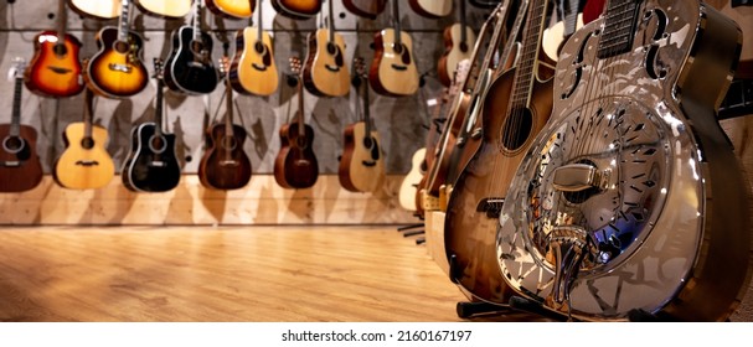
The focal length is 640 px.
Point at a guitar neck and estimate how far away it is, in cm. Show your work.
Position in the image: (16, 108)
Edges: (14, 136), (20, 76)
Size in the image = sqrt((20 - 14)^2 + (136 - 76)^2) = 60 px
Physical size ≈ 46.4 cm
Depth = focal length * physical size / size in the image = 640 * 46.4 / 60 = 494.9 cm
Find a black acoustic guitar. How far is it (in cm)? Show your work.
Position in the image: (151, 151)
Edges: (148, 191), (159, 60)
Size in the image = sqrt((159 - 148)^2 + (191 - 60)^2) = 131 px
Physical size ≈ 102.0 cm
Depth = focal length * physical size / size in the image = 640 * 102.0 / 131 = 498.3 cm
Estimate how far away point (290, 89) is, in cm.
551.6
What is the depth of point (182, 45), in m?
4.969
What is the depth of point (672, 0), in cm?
192.6
